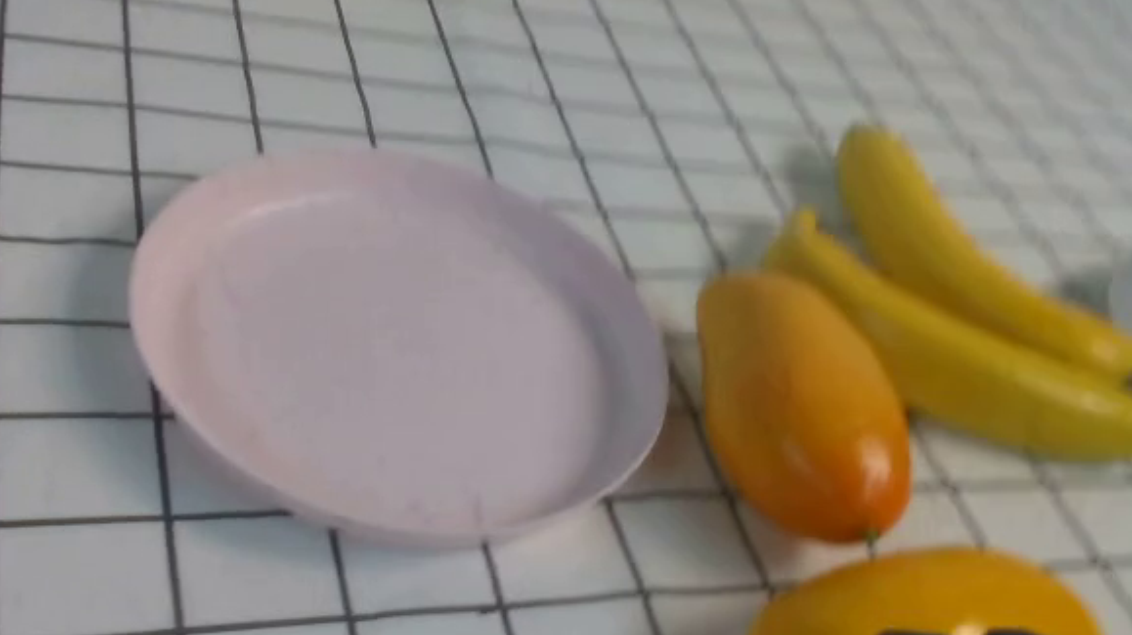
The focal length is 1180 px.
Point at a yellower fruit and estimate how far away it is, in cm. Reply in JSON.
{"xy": [910, 618], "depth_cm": 31.8}
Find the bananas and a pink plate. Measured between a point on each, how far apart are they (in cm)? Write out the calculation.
Bananas: at (949, 358), depth ≈ 43.3 cm
Pink plate: at (391, 337), depth ≈ 40.5 cm
Gap across the image ≈ 20.0 cm
Depth gap = 43.3 - 40.5 = 2.8 cm
Distance = sqrt(gap across the image^2 + depth gap^2) = sqrt(20.0^2 + 2.8^2) = 20.2 cm
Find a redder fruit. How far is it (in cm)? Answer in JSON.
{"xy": [802, 403], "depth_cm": 36.5}
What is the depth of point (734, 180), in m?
0.509
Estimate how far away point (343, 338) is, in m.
0.398
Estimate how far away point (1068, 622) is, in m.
0.340
